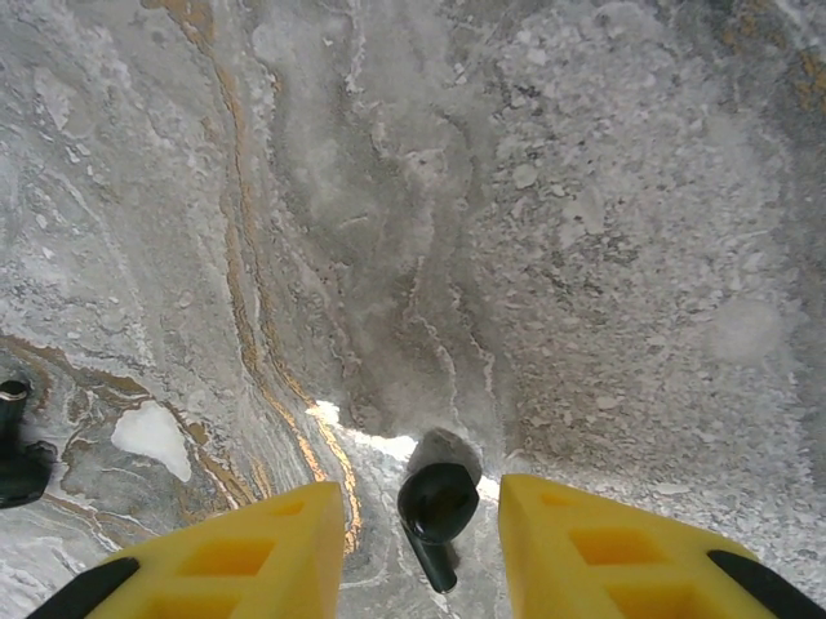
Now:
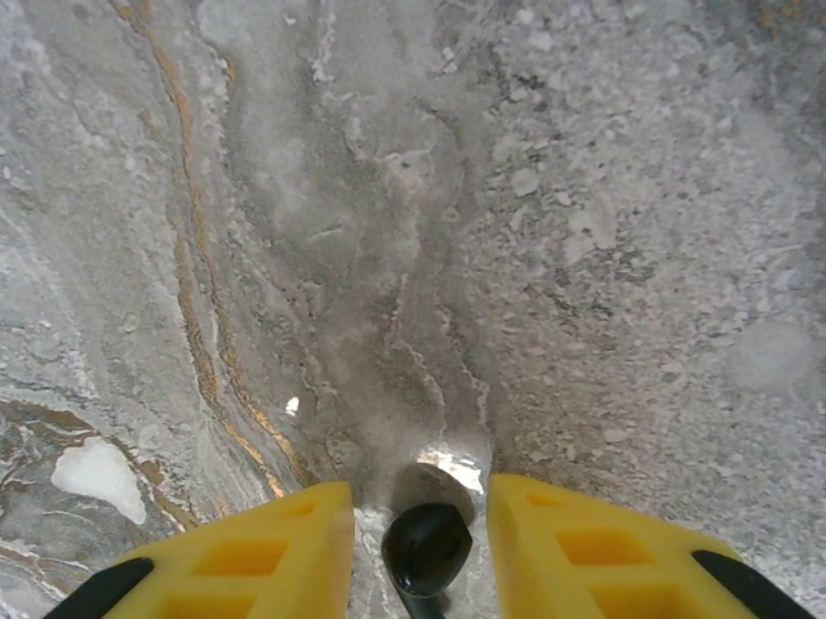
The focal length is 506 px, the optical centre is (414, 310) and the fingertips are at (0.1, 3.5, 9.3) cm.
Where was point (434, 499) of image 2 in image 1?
[445, 460]
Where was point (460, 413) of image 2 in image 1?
[468, 381]
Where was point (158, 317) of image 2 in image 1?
[209, 294]
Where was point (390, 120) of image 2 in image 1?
[410, 124]
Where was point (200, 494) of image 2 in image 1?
[239, 454]
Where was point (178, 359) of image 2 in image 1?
[225, 331]
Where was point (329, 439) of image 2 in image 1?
[353, 404]
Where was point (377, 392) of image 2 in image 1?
[396, 362]
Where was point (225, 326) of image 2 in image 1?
[266, 302]
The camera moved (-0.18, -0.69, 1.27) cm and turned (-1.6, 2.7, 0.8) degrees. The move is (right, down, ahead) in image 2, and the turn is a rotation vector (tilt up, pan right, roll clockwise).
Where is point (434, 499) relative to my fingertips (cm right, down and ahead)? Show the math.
In image 1: (445, 460)
Lens distortion: small
Corrected for the turn = (445, 460) rotated by (1.6, -2.7, -0.8) degrees = (423, 444)
Disparity in y = 444 − 499 = -55 px
Pixels from centre = 444 − 310 = 134 px
Depth = (focal length × move down − pixels from centre × move ahead) / disparity = (506 × (-0.69) − 134 × 1.27) / (-55) = (-349.14 − 170.18) / (-55) = -519.32 / (-55) = 9.4 cm
Right of the camera = (x − centre x) × depth / focal length = (434 − 414) × 9.4 / 506 = 0.4 cm
Down from the camera = (y − centre y) × depth / focal length = (499 − 310) × 9.4 / 506 = 3.5 cm
Offset = (right, down, depth) − fingertips = (0.4, 3.5, 9.4) − (0.1, 3.5, 9.3) = (0.3, 0.0, 0.1) cm
Between the fingers? yes
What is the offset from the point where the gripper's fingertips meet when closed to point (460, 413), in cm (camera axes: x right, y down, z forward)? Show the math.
In image 1: (468, 381)
Lens distortion: small
Corrected for the turn = (468, 381) rotated by (1.6, -2.7, -0.8) degrees = (445, 366)
Disparity in y = 366 − 413 = -47 px
Pixels from centre = 366 − 310 = 56 px
Depth = (focal length × move down − pixels from centre × move ahead) / disparity = (506 × (-0.69) − 56 × 1.27) / (-47) = (-349.14 − 71.12) / (-47) = -420.26 / (-47) = 8.9 cm
Right of the camera = (x − centre x) × depth / focal length = (460 − 414) × 8.9 / 506 = 0.8 cm
Down from the camera = (y − centre y) × depth / focal length = (413 − 310) × 8.9 / 506 = 1.8 cm
Offset = (right, down, depth) − fingertips = (0.8, 1.8, 8.9) − (0.1, 3.5, 9.3) = (0.7, -1.7, -0.4) cm
Between the fingers? maybe
